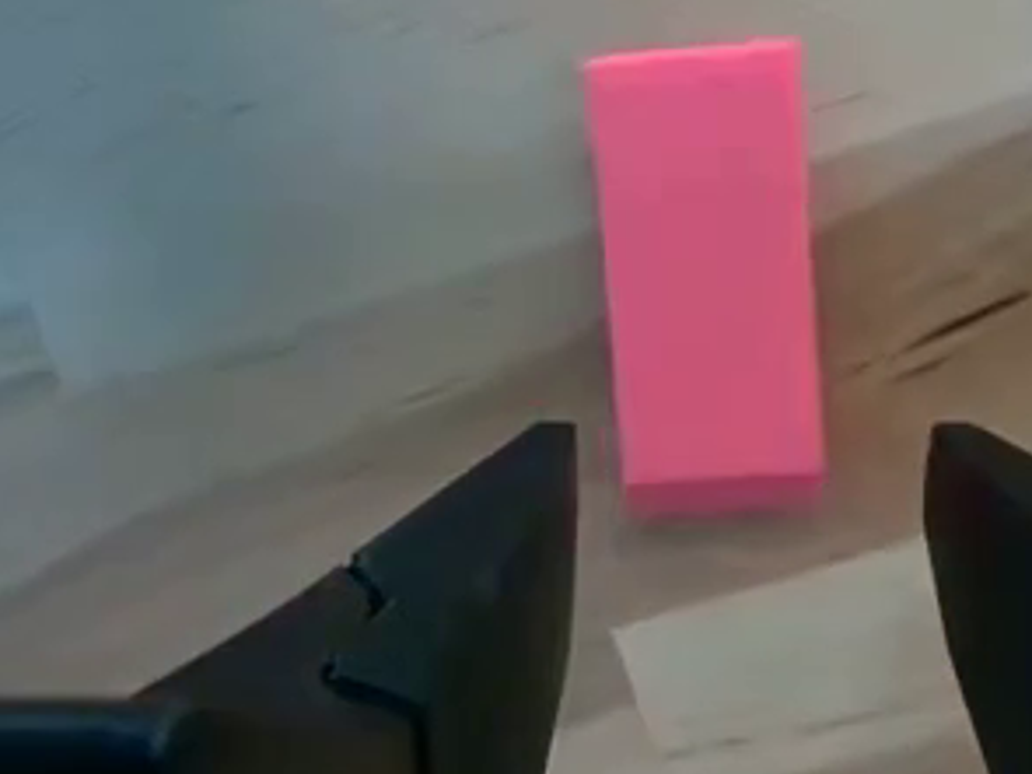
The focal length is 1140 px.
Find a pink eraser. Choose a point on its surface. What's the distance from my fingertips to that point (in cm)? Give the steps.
Where the fingertips would meet: pixel (774, 482), depth ~ 11.0 cm
Pink eraser: pixel (704, 271), depth ~ 11.7 cm
Forward = object depth - fingertip depth = 11.7 - 11.0 = 0.7 cm
Right of the fingertips ~ -0.6 cm
Down from the fingertips ~ -2.0 cm
Straight-line distance = sqrt(forward**2 + right**2 + down**2) = sqrt(0.7**2 + (-0.6)**2 + (-2.0)**2) = 2.2 cm
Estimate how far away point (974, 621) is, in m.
0.094
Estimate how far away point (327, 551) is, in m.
0.128
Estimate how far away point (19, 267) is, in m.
0.122
